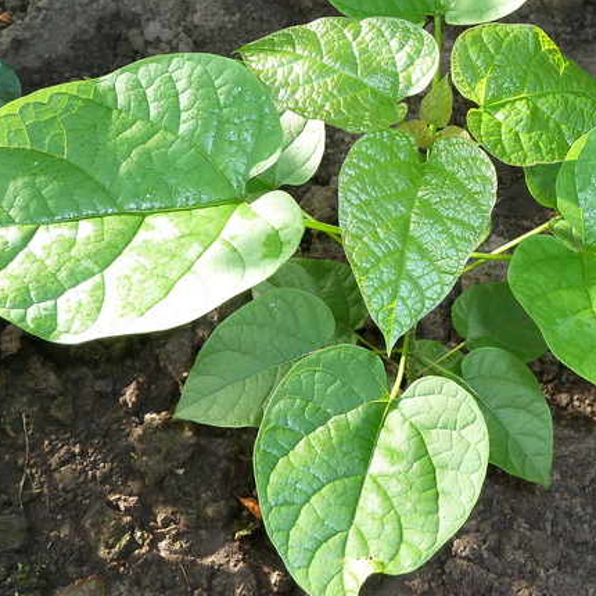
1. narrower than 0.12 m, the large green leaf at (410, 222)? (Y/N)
Y
